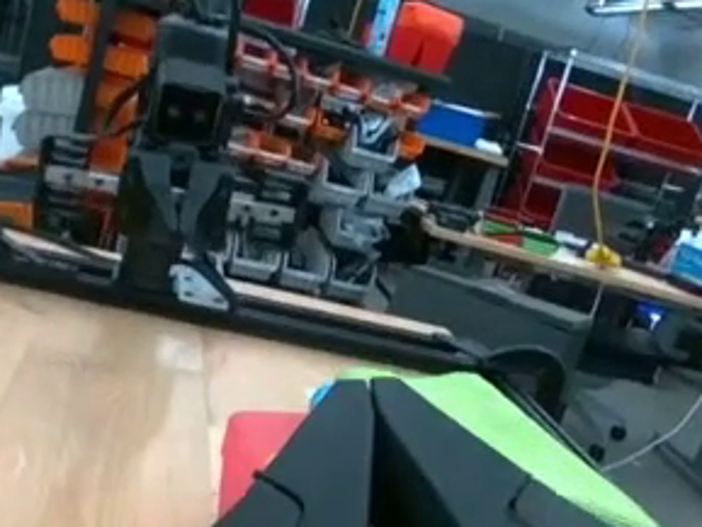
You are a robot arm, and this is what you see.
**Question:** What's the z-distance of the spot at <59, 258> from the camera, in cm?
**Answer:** 74.5 centimetres from the camera.

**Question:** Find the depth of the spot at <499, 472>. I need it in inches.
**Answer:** It's roughly 3.0 inches from the lens.

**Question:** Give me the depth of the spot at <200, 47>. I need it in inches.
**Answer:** Looks like 22.4 inches.

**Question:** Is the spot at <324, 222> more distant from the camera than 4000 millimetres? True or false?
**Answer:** false

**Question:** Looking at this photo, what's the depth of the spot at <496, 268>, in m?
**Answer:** 2.640 metres or so.

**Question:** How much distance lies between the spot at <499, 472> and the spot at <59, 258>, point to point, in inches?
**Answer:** The distance is about 28.8 inches.

